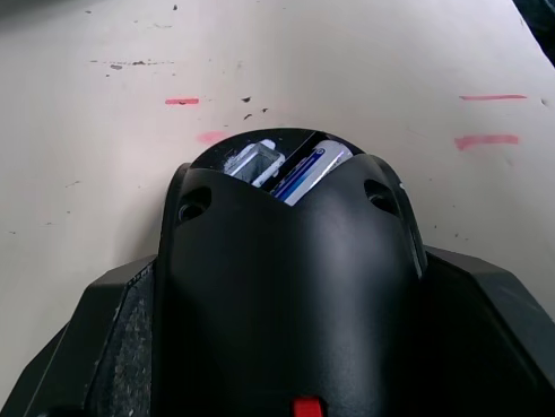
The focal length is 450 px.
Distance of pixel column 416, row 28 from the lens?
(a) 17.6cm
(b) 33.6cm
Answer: a
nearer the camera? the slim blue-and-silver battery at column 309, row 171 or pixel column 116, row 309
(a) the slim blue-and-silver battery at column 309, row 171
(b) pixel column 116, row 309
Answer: b
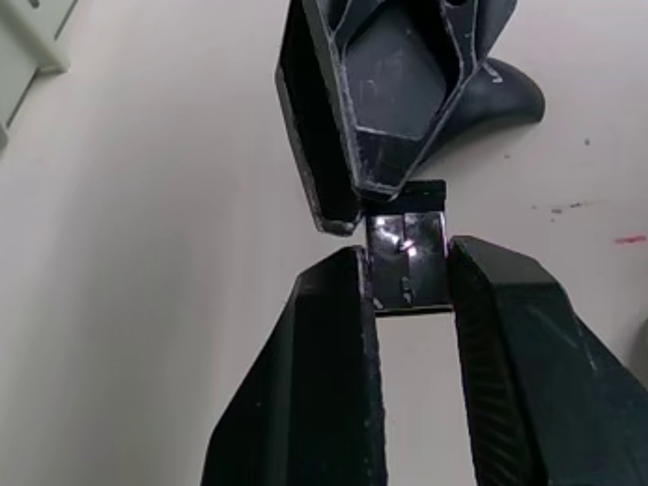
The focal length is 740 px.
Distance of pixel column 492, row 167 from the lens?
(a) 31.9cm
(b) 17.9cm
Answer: a
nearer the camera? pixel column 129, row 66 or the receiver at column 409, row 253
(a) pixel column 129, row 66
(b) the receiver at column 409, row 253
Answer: b
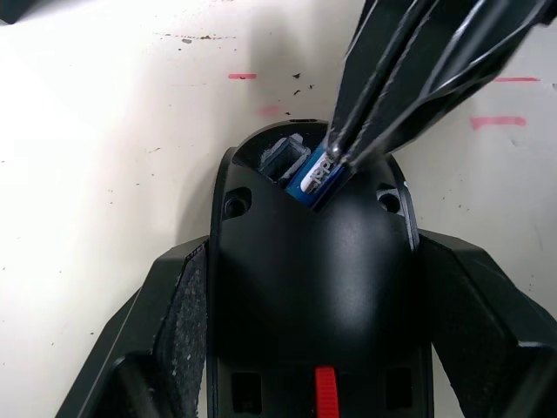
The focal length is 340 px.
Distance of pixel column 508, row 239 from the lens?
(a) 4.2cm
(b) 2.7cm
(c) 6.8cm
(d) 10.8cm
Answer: d
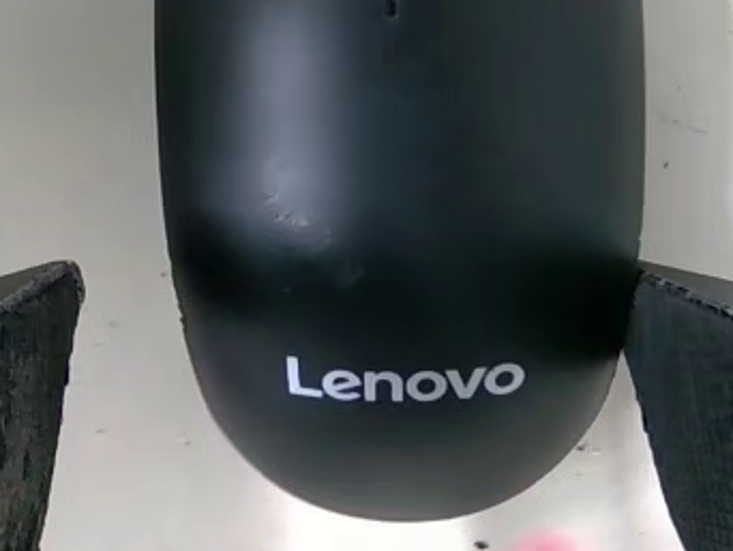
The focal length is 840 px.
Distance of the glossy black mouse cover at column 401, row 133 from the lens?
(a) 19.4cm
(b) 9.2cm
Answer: b
